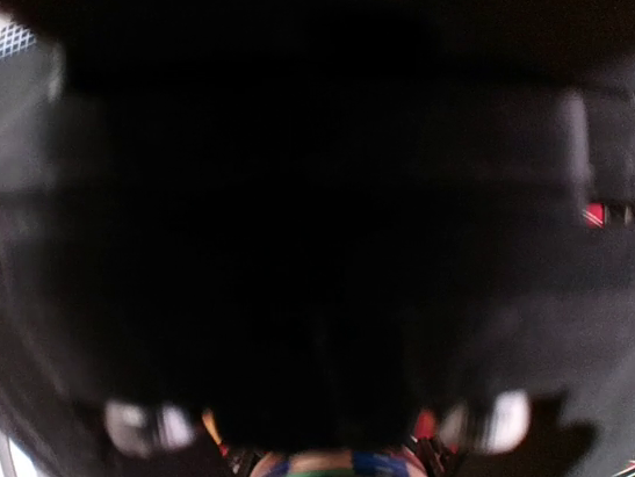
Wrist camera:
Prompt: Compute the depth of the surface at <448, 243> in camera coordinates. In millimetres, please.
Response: 25

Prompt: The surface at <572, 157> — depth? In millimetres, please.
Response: 24

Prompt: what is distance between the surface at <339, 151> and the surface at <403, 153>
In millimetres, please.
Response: 4

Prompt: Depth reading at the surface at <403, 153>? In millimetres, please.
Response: 26

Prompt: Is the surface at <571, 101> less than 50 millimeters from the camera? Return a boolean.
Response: True

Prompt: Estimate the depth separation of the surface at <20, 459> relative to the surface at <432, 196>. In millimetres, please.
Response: 83

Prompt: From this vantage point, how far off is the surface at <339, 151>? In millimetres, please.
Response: 26

